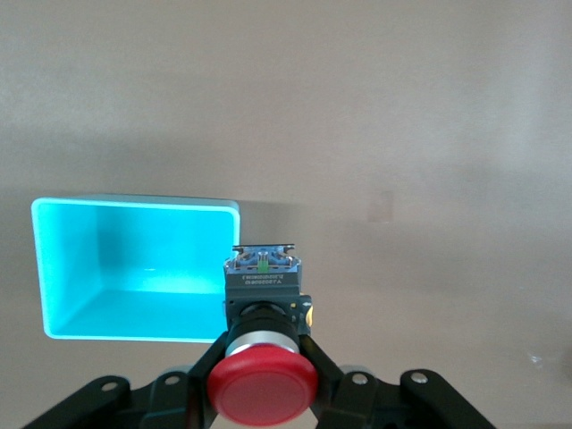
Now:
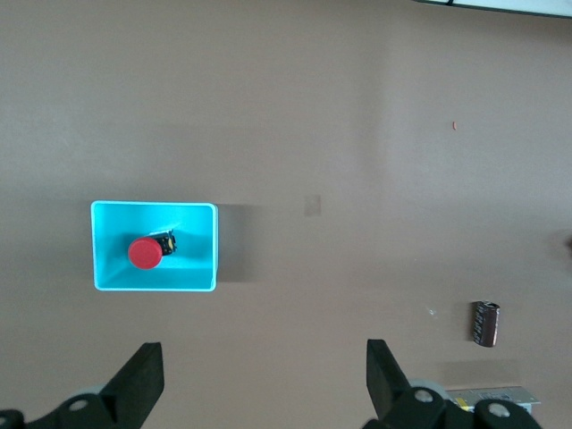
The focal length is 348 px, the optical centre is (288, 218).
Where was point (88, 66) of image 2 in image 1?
out of view
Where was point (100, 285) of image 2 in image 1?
[52, 331]
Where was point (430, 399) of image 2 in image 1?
on the gripper
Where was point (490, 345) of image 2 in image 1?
out of view
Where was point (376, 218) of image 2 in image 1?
[472, 227]
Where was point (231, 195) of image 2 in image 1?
[258, 187]
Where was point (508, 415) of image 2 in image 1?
on the gripper
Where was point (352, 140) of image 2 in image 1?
[448, 108]
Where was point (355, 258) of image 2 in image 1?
[435, 284]
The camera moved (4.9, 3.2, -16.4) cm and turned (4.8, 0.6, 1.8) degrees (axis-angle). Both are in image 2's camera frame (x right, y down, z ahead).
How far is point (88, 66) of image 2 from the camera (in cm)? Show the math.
In image 1: out of view, so can't triangulate
Depth by eye ≈ 44.7 cm
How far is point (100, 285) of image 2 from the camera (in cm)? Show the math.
In image 1: (52, 331)
Lens distortion: small
Without the rotation = (52, 331) rotated by (-4.8, -0.6, -1.8) degrees = (43, 373)
Disparity in y = 373 - 285 = 88 px
Pixels from centre = 373 - 218 = 155 px
Depth = (focal length · move down - pixels from centre · move ahead) / disparity = (348 · 3.2 - 155 · (-16.4)) / 88 = (1113.6 - (-2542)) / 88 = 3655.6 / 88 = 41.5 cm
